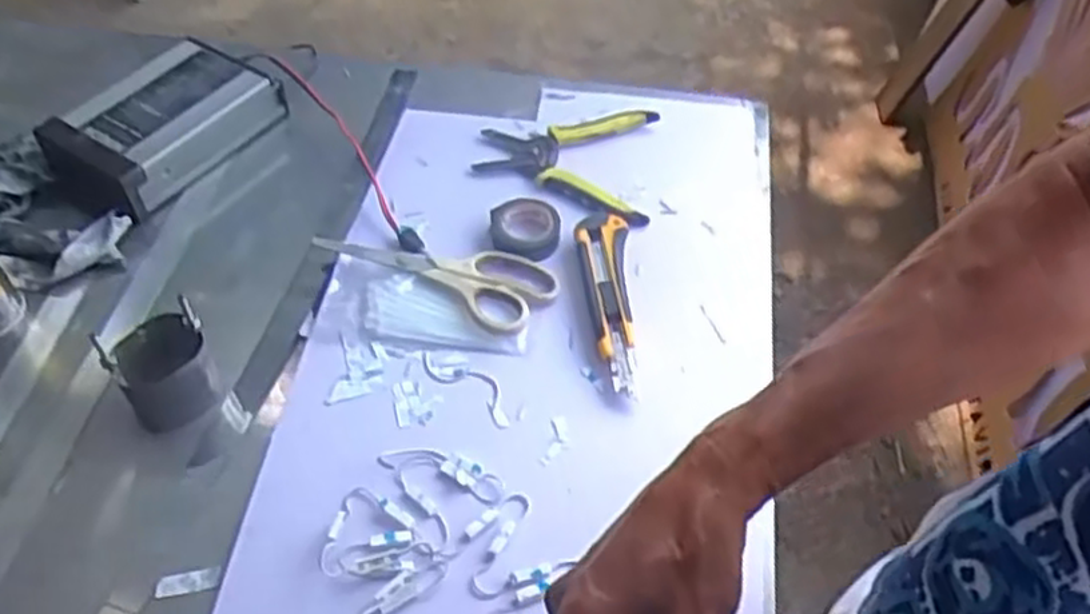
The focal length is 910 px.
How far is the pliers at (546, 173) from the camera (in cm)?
80.2
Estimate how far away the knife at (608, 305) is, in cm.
69.1
